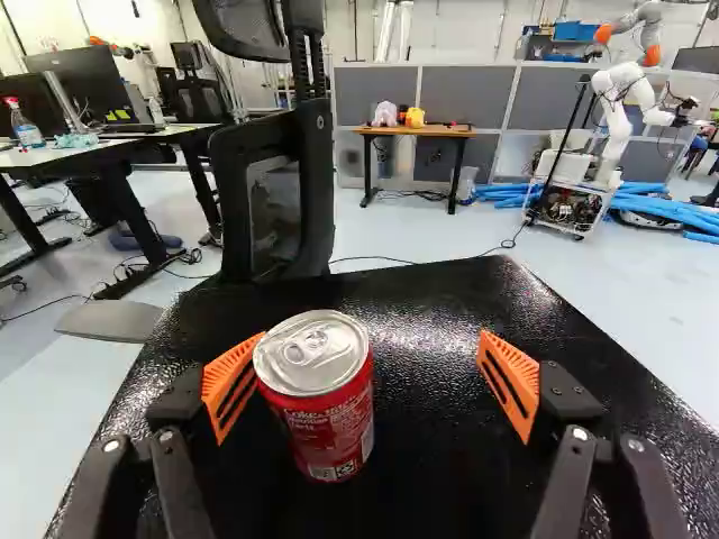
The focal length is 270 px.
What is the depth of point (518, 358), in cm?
14.6
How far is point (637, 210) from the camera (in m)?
2.348
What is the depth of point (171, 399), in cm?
11.3
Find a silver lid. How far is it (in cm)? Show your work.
Pixel: (310, 354)
Opposite edges: (257, 375), (366, 332)
Apparent size = √((366 - 257)² + (375 - 332)²) = 117 px
Real size ≈ 5.5 cm
Depth = focal length · real size / apparent size = 270 · 5.5 / 117 = 12.7 cm
